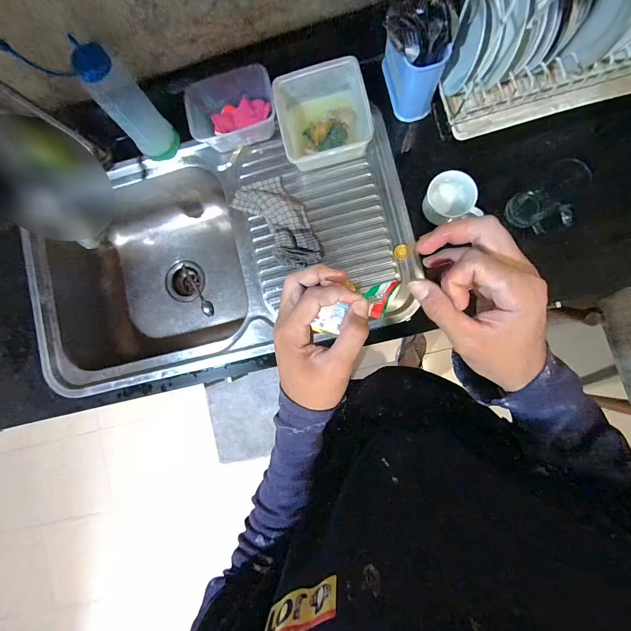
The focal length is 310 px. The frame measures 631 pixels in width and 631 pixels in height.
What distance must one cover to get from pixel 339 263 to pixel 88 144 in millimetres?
601

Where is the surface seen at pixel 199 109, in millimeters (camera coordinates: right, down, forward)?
(-243, -431, 654)

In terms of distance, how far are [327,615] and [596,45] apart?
31.99 inches

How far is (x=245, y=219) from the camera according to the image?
68.3 cm

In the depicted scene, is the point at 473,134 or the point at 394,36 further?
the point at 473,134

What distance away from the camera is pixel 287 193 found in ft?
2.177

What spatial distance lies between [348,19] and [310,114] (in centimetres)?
16.7

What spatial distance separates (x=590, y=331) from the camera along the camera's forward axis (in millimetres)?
1187

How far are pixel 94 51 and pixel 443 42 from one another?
57.0cm

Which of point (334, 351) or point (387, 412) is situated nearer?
point (334, 351)

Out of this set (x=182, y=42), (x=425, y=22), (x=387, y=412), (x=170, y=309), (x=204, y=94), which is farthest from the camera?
(x=170, y=309)

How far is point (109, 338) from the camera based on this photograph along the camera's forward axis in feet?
2.735

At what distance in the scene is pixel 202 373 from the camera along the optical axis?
0.678 meters

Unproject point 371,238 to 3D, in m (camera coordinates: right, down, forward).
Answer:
(0.118, -0.162, 0.656)

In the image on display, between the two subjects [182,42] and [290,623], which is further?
[182,42]

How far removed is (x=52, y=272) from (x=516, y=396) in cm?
92.5

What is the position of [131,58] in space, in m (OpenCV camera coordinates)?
(-0.334, -0.469, 0.569)

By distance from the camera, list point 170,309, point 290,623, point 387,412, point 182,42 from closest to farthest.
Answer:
point 290,623, point 387,412, point 182,42, point 170,309

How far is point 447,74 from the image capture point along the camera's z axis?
0.591 m

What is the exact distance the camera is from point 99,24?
0.516m

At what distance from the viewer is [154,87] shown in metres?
0.616

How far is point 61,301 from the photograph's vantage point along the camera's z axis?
745 millimetres

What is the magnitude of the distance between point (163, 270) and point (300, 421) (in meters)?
0.800
